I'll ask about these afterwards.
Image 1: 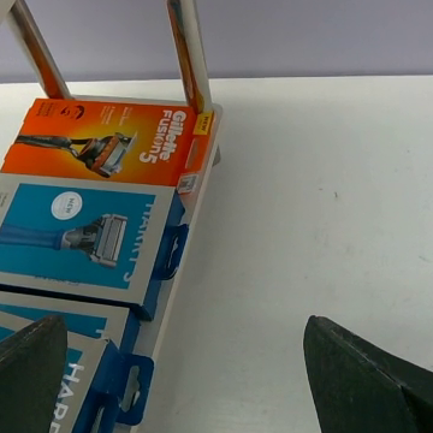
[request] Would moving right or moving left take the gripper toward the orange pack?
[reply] left
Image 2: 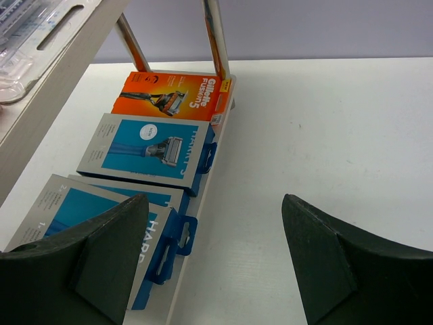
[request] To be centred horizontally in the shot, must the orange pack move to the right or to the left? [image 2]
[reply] right
